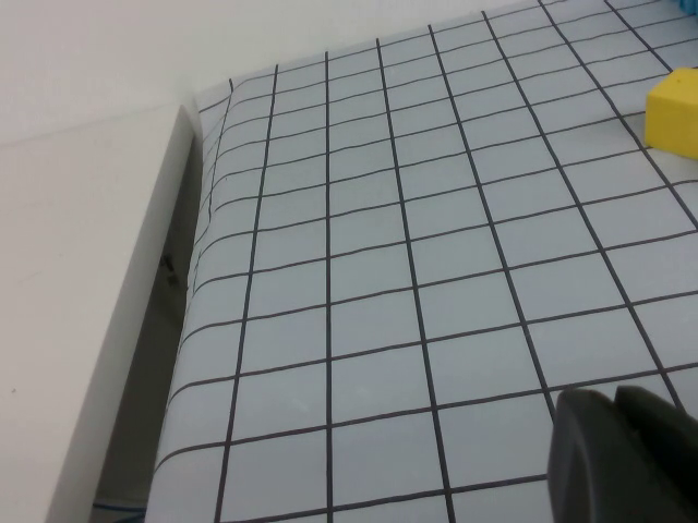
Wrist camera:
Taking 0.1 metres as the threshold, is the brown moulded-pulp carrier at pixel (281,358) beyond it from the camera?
This photo doesn't show any brown moulded-pulp carrier.
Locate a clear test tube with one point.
No clear test tube in view, so I can't say.
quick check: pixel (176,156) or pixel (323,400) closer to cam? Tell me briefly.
Pixel (323,400), by the look of it.
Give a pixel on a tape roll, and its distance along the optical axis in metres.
I don't see a tape roll.
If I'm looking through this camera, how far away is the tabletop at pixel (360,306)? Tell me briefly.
It's about 0.351 metres away.
